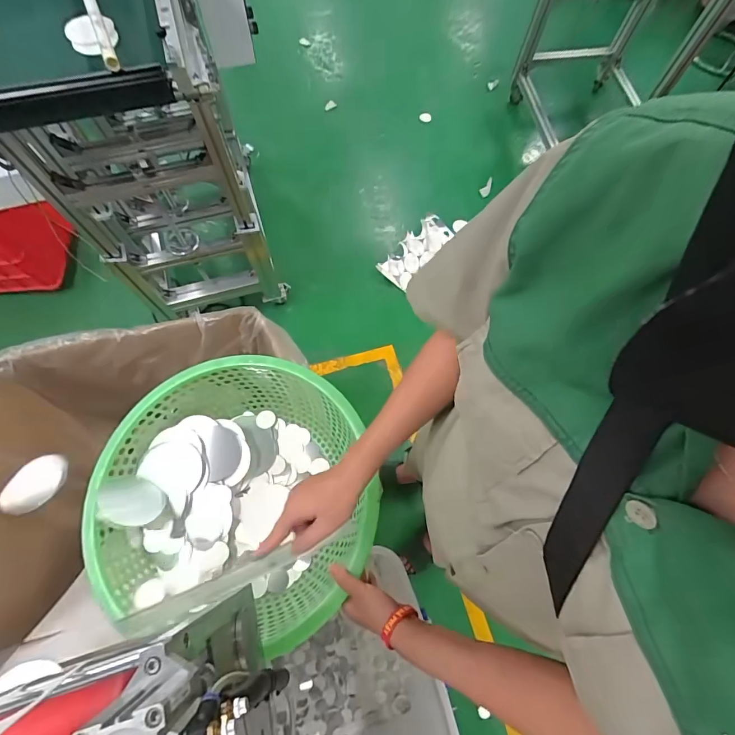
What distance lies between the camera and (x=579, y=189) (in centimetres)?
21.7

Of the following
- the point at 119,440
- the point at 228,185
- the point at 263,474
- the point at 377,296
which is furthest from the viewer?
the point at 377,296

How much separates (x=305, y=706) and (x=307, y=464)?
884mm

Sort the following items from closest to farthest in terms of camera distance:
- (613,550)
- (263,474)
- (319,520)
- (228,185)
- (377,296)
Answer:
(613,550), (319,520), (263,474), (228,185), (377,296)

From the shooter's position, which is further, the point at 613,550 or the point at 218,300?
the point at 218,300

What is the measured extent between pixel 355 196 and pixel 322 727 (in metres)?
1.924

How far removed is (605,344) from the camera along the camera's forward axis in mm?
210

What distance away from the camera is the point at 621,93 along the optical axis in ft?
6.808

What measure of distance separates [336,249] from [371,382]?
2.083 feet

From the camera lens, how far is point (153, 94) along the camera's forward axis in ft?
2.196

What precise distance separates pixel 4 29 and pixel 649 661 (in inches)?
49.83

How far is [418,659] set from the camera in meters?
0.441

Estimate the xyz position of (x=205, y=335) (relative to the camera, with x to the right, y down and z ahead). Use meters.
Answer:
(-0.333, -0.066, 0.804)

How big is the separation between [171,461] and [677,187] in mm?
703

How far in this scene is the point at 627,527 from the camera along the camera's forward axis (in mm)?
212

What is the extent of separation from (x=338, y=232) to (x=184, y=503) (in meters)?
1.437

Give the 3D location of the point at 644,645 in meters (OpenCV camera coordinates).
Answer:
(0.141, 0.142, 0.199)

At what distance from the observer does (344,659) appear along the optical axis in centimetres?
115.2

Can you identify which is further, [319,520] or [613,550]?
[319,520]

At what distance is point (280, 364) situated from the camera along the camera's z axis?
64.4cm

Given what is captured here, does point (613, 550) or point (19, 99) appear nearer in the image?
point (613, 550)

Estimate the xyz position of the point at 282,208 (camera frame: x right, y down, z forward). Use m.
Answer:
(-0.372, -0.698, 1.711)

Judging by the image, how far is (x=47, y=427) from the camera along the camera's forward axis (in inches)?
33.09
